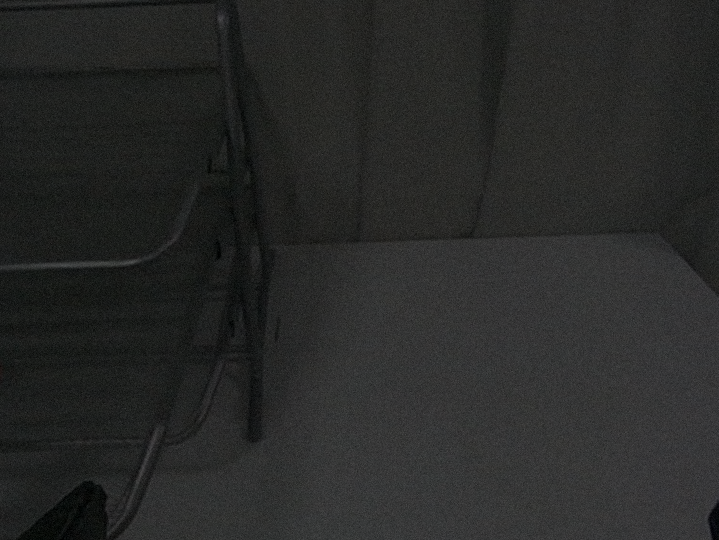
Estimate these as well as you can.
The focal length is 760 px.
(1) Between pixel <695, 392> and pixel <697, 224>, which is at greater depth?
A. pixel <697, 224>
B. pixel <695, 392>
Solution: A. pixel <697, 224>
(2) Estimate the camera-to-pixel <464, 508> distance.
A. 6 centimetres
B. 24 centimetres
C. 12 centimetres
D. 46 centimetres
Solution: D. 46 centimetres
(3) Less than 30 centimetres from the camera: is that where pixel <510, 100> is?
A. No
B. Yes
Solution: A. No
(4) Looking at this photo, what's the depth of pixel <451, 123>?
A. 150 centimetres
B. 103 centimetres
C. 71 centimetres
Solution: C. 71 centimetres
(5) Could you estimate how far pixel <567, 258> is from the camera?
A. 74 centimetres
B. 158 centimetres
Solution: A. 74 centimetres
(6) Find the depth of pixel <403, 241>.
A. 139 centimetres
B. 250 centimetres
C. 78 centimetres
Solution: C. 78 centimetres
